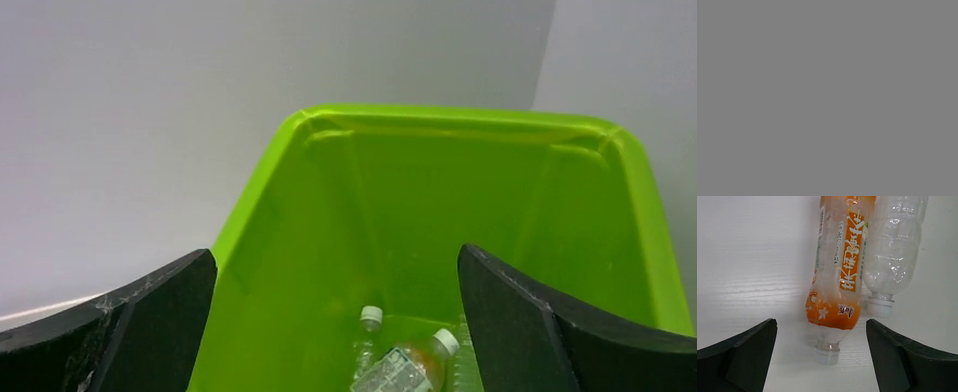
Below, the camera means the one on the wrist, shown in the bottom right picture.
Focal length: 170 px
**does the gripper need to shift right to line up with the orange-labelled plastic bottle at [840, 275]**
Yes.

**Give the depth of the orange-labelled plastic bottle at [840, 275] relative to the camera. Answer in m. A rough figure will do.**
0.18 meters.

